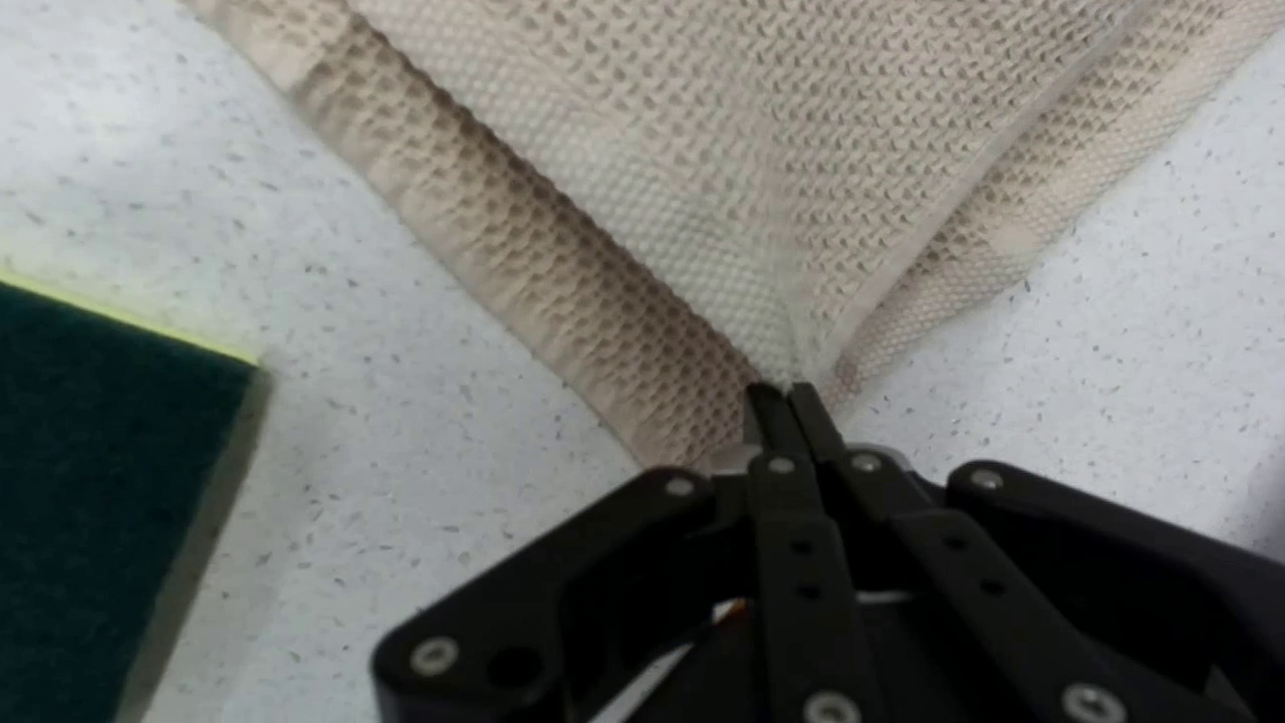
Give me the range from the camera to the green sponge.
approximately 14.8 cm
